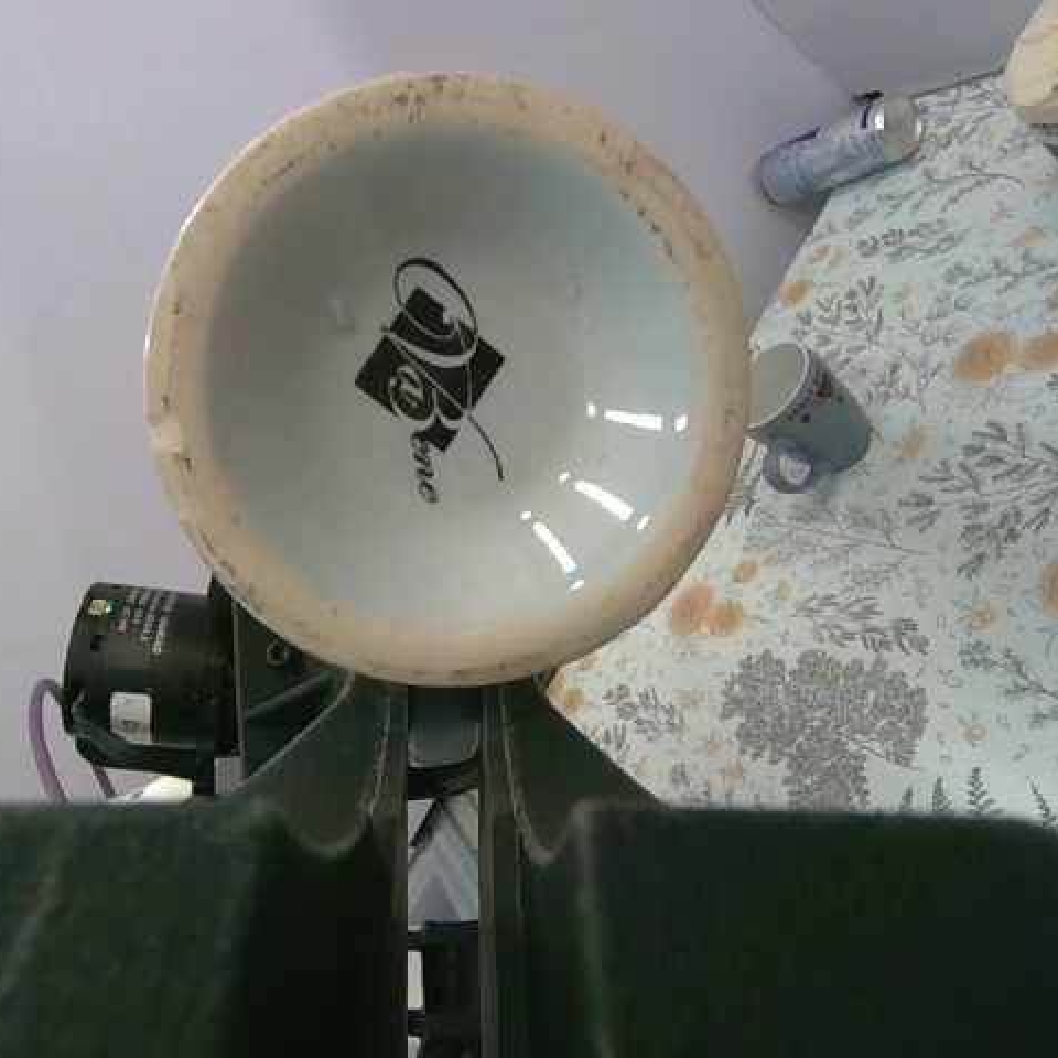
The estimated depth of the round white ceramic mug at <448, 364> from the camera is 9.9 centimetres.
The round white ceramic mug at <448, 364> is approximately 6.5 centimetres in width.
